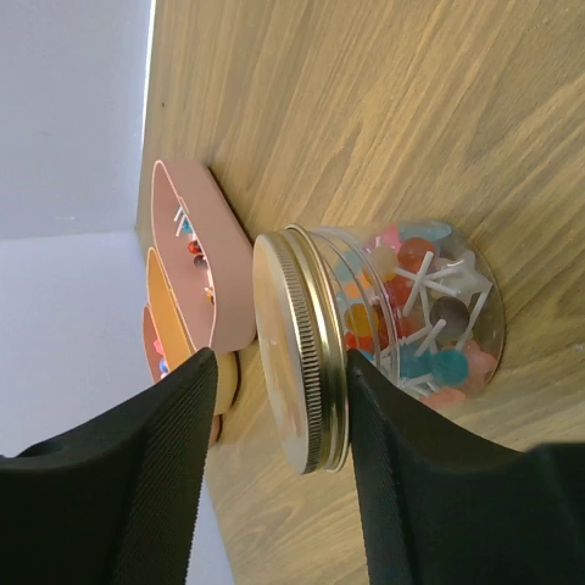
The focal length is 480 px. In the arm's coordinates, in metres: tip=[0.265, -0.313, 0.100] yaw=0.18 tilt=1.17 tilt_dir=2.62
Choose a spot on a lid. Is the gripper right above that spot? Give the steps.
Lid: pixel (299, 328)
Spot straight below the gripper: (284, 357)
Offset right in the image ≈ 0.015 m
Offset up in the image ≈ 0.014 m
Image right, in the arm's axes = (cos(yaw), sin(yaw)) = (cos(0.18), sin(0.18)) = (0.984, 0.179)
Image up, in the arm's axes = (-sin(yaw), cos(yaw)) = (-0.179, 0.984)
Move = offset right × image right + offset up × image up = 0.015 × (0.984, 0.179) + 0.014 × (-0.179, 0.984) = (0.012, 0.016) m
New position = tip + move = (0.265, -0.313) + (0.012, 0.016) = (0.277, -0.297) m
Distance to move = √(0.012² + 0.016²) = 0.02000 m
Lined up (within 0.02 m)? 0.02000 ≥ 0.02, so no
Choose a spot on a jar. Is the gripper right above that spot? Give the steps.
Jar: pixel (405, 293)
Spot straight below the gripper: (284, 357)
Offset right in the image ≈ 0.008 m
Offset up in the image ≈ 0.017 m
Image right, in the arm's axes = (cos(yaw), sin(yaw)) = (cos(0.18), sin(0.18)) = (0.984, 0.179)
Image up, in the arm's axes = (-sin(yaw), cos(yaw)) = (-0.179, 0.984)
Move = offset right × image right + offset up × image up = 0.008 × (0.984, 0.179) + 0.017 × (-0.179, 0.984) = (0.005, 0.018) m
New position = tip + move = (0.265, -0.313) + (0.005, 0.018) = (0.270, -0.295) m
Distance to move = √(0.005² + 0.018²) = 0.019 m
Lined up (within 0.02 m)? 0.019 < 0.02, so yes
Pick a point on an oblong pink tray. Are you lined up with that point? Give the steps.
Oblong pink tray: pixel (223, 326)
Spot straight below the gripper: (284, 357)
Offset right in the image ≈ -0.194 m
Offset up in the image ≈ -0.049 m (as if seen from straight overhead; perspective puts the point's pixel above the landing spot)
Image right, in the arm's axes = (cos(yaw), sin(yaw)) = (cos(0.18), sin(0.18)) = (0.984, 0.179)
Image up, in the arm's axes = (-sin(yaw), cos(yaw)) = (-0.179, 0.984)
Move = offset right × image right + offset up × image up = -0.194 × (0.984, 0.179) + (-0.049) × (-0.179, 0.984) = (-0.182, -0.083) m
New position = tip + move = (0.265, -0.313) + (-0.182, -0.083) = (0.083, -0.396) m
Distance to move = √((-0.182)² + (-0.083)²) = 0.200 m
Lined up (within 0.02 m)? 0.200 ≥ 0.02, so no
